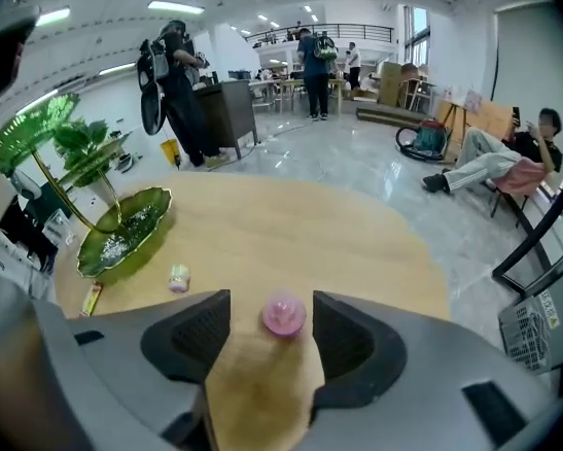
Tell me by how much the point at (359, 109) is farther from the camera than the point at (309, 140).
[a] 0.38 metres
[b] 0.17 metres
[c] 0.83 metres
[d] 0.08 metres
[c] 0.83 metres

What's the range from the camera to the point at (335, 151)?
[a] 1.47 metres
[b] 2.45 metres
[a] 1.47 metres

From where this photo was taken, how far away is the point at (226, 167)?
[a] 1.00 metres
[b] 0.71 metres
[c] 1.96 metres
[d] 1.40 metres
[d] 1.40 metres

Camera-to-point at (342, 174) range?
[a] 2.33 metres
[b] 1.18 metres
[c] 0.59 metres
[b] 1.18 metres

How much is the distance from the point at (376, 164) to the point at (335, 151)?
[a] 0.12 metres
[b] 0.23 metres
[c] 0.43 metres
[c] 0.43 metres

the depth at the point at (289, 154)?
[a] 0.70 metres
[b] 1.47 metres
[b] 1.47 metres

